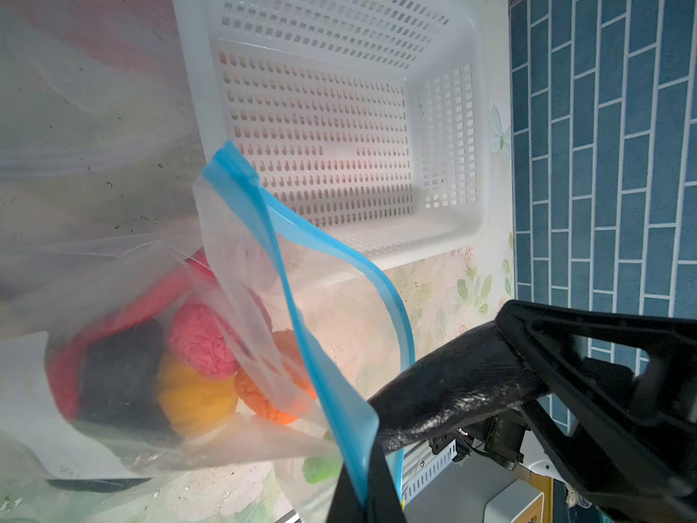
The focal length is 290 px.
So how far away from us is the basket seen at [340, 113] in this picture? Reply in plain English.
In this image, the depth of the basket seen at [340, 113] is roughly 15.5 in.

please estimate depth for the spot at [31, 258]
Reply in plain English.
Measured from the camera, the spot at [31, 258] is 9.5 in away.

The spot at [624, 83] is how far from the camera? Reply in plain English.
From the viewpoint of this photo, the spot at [624, 83] is 20.9 in away.

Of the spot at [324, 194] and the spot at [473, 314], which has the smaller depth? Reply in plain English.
Measured from the camera, the closer of the spot at [324, 194] and the spot at [473, 314] is the spot at [324, 194].

